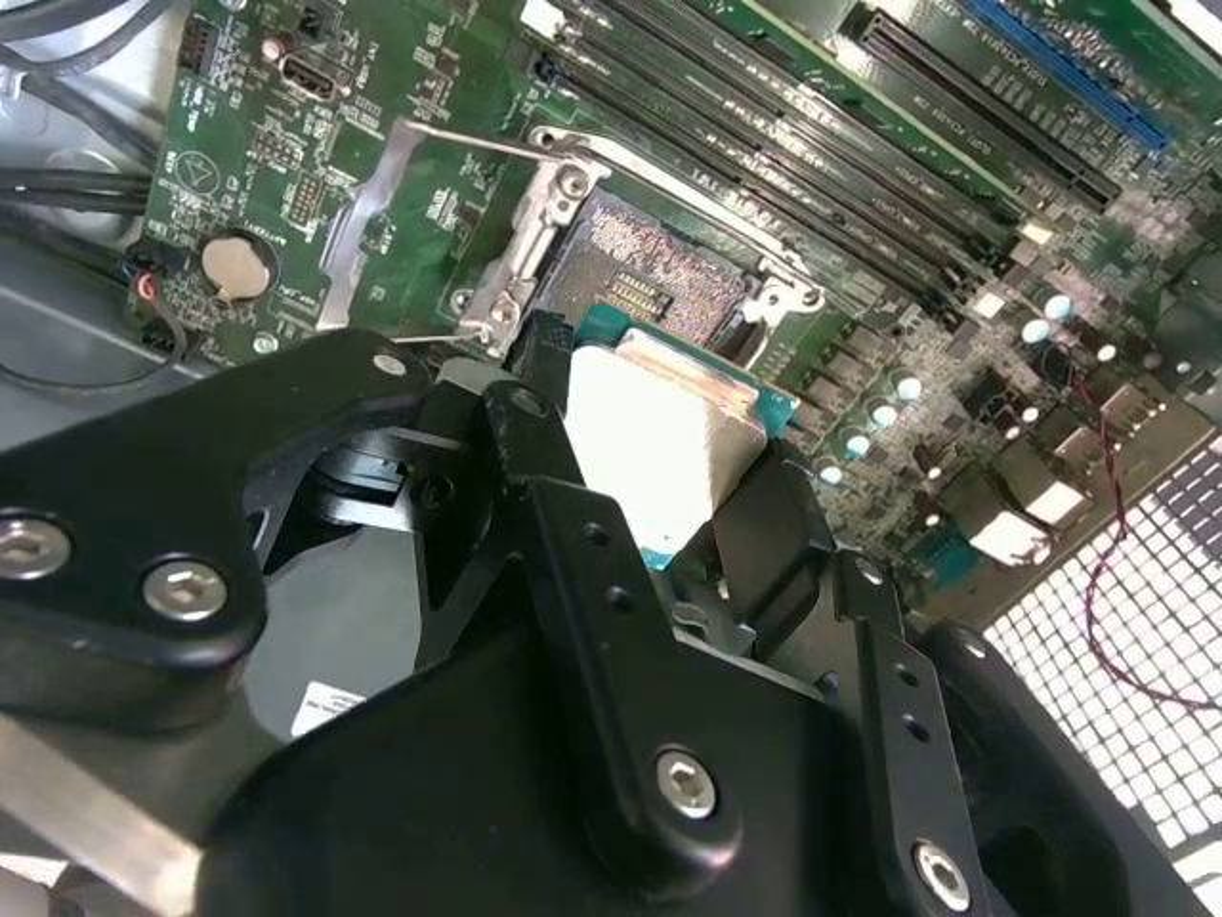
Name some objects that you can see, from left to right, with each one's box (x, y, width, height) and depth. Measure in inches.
black cable: [0, 294, 189, 101]; 8.8 in
black cable: [0, 166, 151, 29]; 9.1 in
black cable: [0, 189, 147, 27]; 9.1 in
black cable: [0, 204, 128, 84]; 9.8 in
black cable: [23, 78, 134, 90]; 8.7 in
green computer motherboard: [147, 0, 1075, 579]; 8.8 in
black RAM slot: [846, 8, 275, 204]; 7.6 in
blue expansion slot: [964, 0, 206, 153]; 8.0 in
white metal mesh: [987, 449, 235, 405]; 8.6 in
thin red wire: [1077, 378, 145, 335]; 9.3 in

